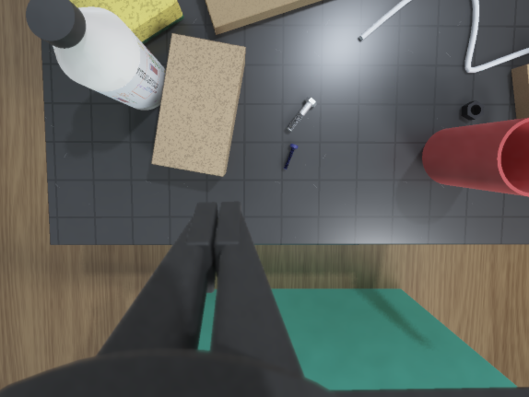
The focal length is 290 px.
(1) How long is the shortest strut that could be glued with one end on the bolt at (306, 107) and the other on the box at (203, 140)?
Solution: Roughly 6.2 cm.
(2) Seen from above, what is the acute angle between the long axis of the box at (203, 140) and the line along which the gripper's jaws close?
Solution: Roughly 79 deg.
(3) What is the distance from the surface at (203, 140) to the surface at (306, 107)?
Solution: Roughly 13.0 cm.
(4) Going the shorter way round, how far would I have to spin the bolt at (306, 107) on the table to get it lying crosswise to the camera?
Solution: Roughly 51 deg.
